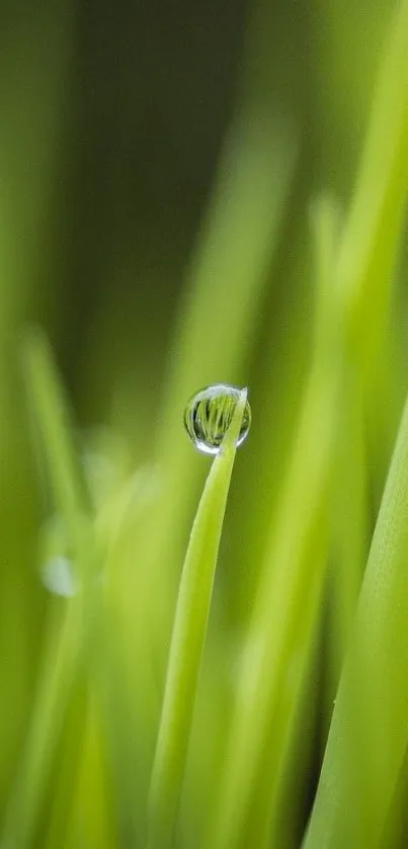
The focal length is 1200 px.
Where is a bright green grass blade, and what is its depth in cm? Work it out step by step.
Position in the image: (219, 302)
Endpoints: (170, 605), (267, 111)
Span in pixels = sqrt((267 - 170)**2 + (605 - 111)**2) = 503 px
Real span ~ 2.6 cm
Depth = focal length * real span / span in pixels = 1200 * 2.6 / 503 = 6.2 cm
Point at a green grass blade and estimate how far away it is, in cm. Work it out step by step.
Position in the image: (57, 441)
Endpoints: (32, 332), (83, 567)
Span in pixels = sqrt((83 - 32)**2 + (567 - 332)**2) = 240 px
Real span ~ 1.1 cm
Depth = focal length * real span / span in pixels = 1200 * 1.1 / 240 = 5.5 cm
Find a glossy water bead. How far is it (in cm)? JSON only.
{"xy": [214, 417], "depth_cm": 5.2}
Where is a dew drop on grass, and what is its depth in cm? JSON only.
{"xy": [56, 559], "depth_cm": 6.0}
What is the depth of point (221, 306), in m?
0.062
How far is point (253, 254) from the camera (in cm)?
6.2
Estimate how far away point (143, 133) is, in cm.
6.7
